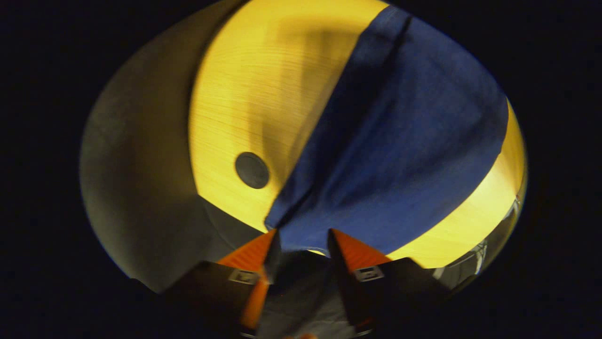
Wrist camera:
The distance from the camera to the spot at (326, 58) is 3.4 in.
